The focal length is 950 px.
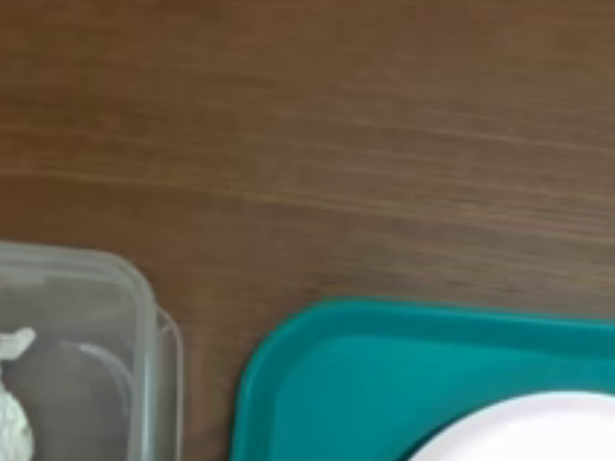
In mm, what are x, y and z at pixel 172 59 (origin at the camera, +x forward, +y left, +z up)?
(454, 60, 77)

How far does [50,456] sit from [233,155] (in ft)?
0.505

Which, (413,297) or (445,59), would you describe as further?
(445,59)

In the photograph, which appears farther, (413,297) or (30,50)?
(30,50)

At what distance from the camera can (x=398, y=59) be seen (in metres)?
0.450

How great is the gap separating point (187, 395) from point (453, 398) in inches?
4.56

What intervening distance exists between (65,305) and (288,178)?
115 mm

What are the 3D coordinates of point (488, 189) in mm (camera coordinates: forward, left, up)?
(432, -84, 18)

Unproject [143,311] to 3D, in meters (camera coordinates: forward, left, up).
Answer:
(0.317, 0.053, -0.027)

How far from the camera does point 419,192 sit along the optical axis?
433 millimetres

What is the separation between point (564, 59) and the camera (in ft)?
1.467

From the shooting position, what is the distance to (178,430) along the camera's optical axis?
408 mm

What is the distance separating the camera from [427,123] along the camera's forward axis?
17.37 inches

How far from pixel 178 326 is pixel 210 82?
11.4cm

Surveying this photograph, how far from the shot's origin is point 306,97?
0.447m

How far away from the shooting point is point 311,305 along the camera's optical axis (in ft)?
1.380

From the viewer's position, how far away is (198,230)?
43.2 centimetres

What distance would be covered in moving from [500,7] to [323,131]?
0.105 metres

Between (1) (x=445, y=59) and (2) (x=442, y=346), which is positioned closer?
(2) (x=442, y=346)

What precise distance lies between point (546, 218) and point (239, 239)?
14.0 centimetres

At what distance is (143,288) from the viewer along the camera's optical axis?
0.317 m
